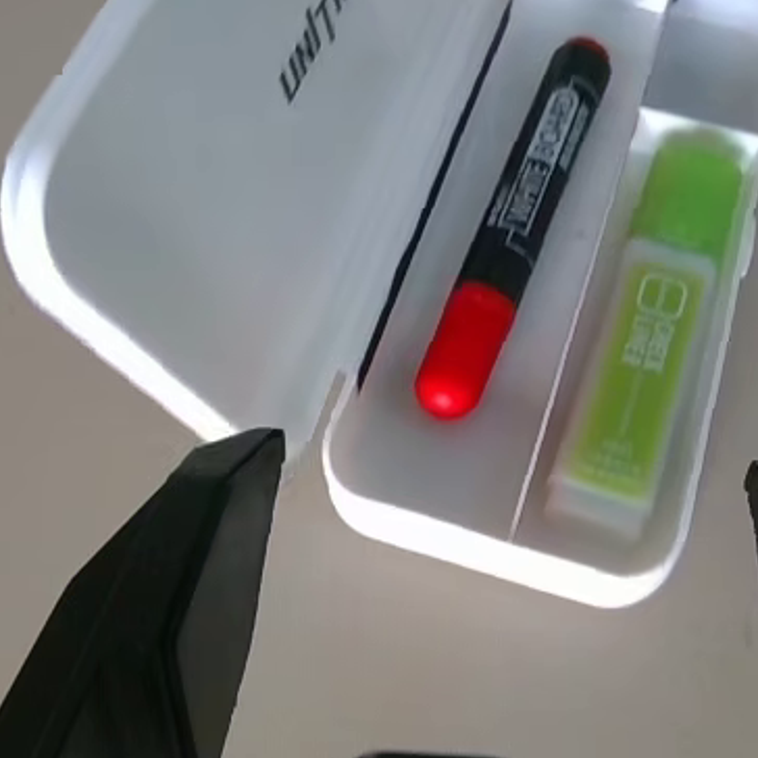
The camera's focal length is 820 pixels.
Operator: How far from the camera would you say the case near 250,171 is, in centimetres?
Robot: Roughly 16.7 centimetres
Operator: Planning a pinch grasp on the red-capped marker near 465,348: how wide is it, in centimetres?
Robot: Roughly 1.6 centimetres
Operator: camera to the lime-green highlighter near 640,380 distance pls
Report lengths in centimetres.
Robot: Roughly 19.7 centimetres
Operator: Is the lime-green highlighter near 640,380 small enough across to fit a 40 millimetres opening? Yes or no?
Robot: Yes
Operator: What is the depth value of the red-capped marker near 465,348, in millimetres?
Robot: Roughly 199 millimetres
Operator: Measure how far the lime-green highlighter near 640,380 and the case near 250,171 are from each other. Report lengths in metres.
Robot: Roughly 0.100 metres
